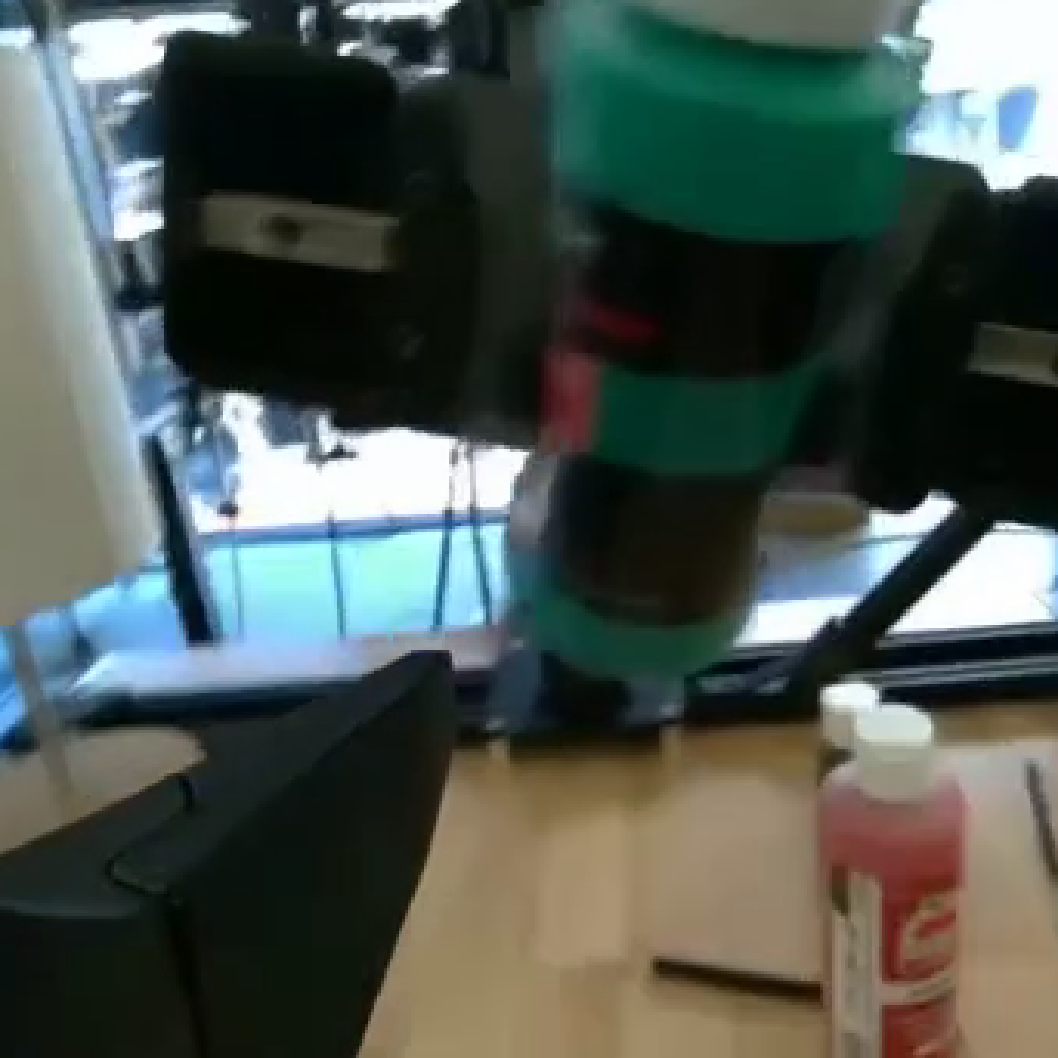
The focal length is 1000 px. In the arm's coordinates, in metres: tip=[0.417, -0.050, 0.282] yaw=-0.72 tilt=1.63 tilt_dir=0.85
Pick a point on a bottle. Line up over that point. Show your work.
Bottle: pixel (706, 360)
Spot straight below the gripper: (760, 697)
Gap right in the image ≈ -0.005 m
Gap up in the image ≈ -0.008 m (measured parallel to the ground, though from here the point appears above the landing spot)
Image right, in the arm's axes = (cos(yaw), sin(yaw)) = (cos(-0.72), sin(-0.72)) = (0.752, -0.659)
Image up, in the arm's axes = (-sin(yaw), cos(yaw)) = (0.659, 0.752)
Move = gap right × image right + gap up × image up = -0.005 × (0.752, -0.659) + (-0.008) × (0.659, 0.752) = (-0.009, -0.003) m
Goal = tip + move = (0.417, -0.050) + (-0.009, -0.003) = (0.408, -0.053) m
Distance to move = √((-0.009)² + (-0.003)²) = 0.009 m
Already lined up (within 0.02 m)? 0.009 < 0.02, so yes
